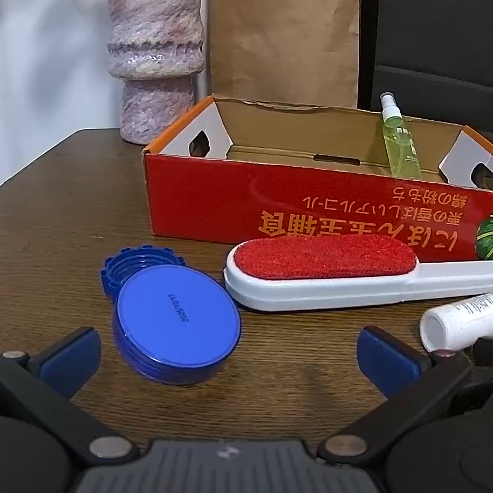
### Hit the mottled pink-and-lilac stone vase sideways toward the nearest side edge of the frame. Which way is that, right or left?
Left.

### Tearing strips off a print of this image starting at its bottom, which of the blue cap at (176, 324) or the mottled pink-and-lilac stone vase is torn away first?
The blue cap.

